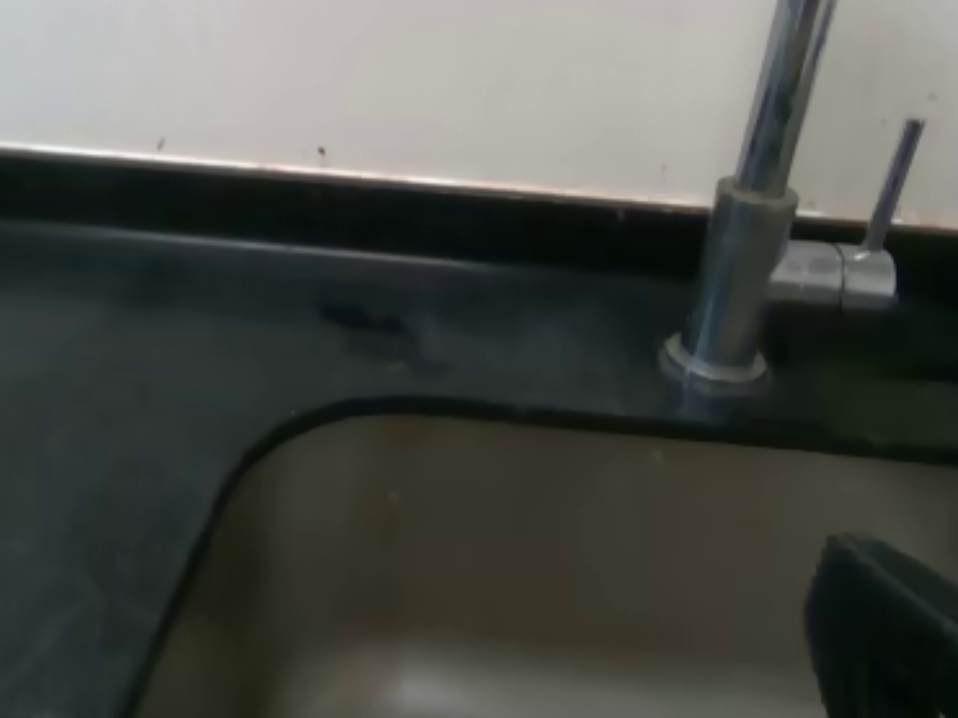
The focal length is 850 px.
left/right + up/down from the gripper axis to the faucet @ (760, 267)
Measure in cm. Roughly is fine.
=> 17 cm to the right and 12 cm down
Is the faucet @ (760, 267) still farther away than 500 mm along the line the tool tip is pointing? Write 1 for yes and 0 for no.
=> 0
